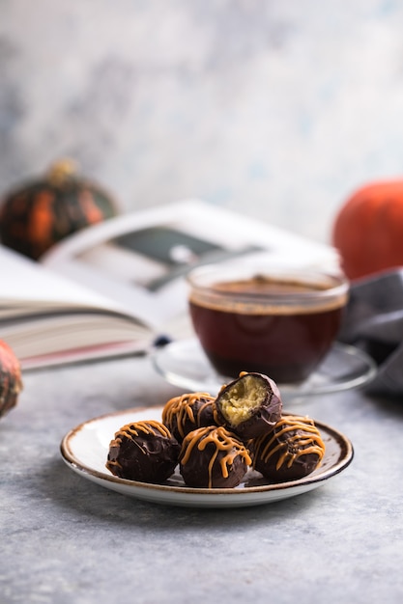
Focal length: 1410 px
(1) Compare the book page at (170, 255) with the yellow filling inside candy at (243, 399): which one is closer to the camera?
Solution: the yellow filling inside candy
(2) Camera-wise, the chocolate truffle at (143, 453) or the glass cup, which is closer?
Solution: the chocolate truffle
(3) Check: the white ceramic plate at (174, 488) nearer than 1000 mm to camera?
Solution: yes
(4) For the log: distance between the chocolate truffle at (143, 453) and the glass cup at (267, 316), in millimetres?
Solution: roughly 214 mm
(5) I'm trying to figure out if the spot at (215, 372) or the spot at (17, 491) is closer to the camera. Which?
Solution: the spot at (17, 491)
